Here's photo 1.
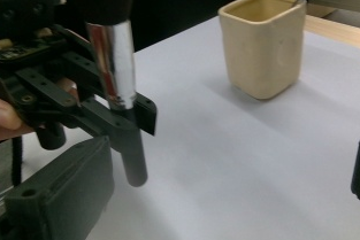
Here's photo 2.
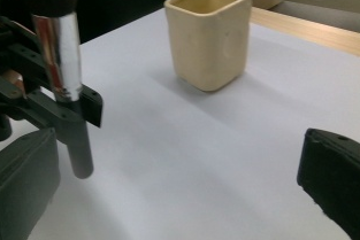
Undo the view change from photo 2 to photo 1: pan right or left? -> right
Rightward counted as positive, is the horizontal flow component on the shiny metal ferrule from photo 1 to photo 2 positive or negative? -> negative
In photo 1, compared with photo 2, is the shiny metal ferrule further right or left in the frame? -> right
